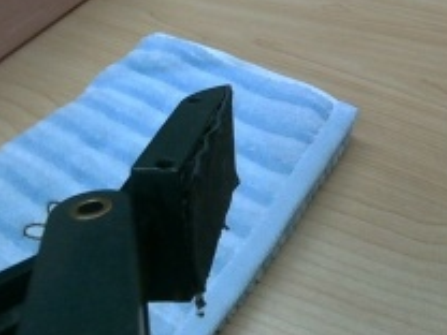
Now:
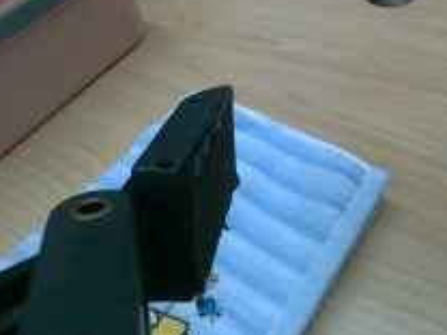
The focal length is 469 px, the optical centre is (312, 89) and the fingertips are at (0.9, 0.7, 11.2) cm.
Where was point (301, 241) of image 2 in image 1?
[265, 174]
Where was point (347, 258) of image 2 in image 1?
[312, 192]
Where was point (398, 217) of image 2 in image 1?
[367, 155]
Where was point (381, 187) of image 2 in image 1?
[349, 122]
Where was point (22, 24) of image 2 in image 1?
out of view
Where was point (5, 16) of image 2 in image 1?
out of view
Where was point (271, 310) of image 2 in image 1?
[232, 240]
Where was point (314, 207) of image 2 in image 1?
[280, 140]
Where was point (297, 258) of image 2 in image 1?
[260, 191]
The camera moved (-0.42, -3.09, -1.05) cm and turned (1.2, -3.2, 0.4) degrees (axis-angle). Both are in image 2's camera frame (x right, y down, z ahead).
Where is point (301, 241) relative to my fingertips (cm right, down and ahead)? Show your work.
In image 1: (265, 174)
Lens distortion: small
Corrected for the turn = (265, 174) rotated by (-1.2, 3.2, -0.4) degrees = (292, 184)
Disparity in y = 184 - 241 = -57 px
Pixels from centre = 184 - 89 = 95 px
Depth = (focal length * move down - pixels from centre * move ahead) / disparity = (469 * (-3.09) - 95 * (-1.05)) / (-57) = (-1449.21 - (-99.75)) / (-57) = -1349.46 / (-57) = 23.7 cm
Right of the camera = (x - centre x) * depth / focal length = (301 - 312) * 23.7 / 469 = -0.6 cm
Down from the camera = (y - centre y) * depth / focal length = (241 - 89) * 23.7 / 469 = 7.7 cm
Offset = (right, down, depth) - fingertips = (-0.6, 7.7, 23.7) - (0.9, 0.7, 11.2) = (-1.5, 7.0, 12.5) cm
Between the fingers? no
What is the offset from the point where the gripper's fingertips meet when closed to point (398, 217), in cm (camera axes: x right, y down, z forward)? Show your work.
In image 1: (367, 155)
Lens distortion: small
Corrected for the turn = (367, 155) rotated by (-1.2, 3.2, -0.4) degrees = (394, 165)
Disparity in y = 165 - 217 = -52 px
Pixels from centre = 165 - 89 = 76 px
Depth = (focal length * move down - pixels from centre * move ahead) / disparity = (469 * (-3.09) - 76 * (-1.05)) / (-52) = (-1449.21 - (-79.8)) / (-52) = -1369.41 / (-52) = 26.3 cm
Right of the camera = (x - centre x) * depth / focal length = (398 - 312) * 26.3 / 469 = 4.8 cm
Down from the camera = (y - centre y) * depth / focal length = (217 - 89) * 26.3 / 469 = 7.2 cm
Offset = (right, down, depth) - fingertips = (4.8, 7.2, 26.3) - (0.9, 0.7, 11.2) = (3.9, 6.5, 15.1) cm
Between the fingers? no
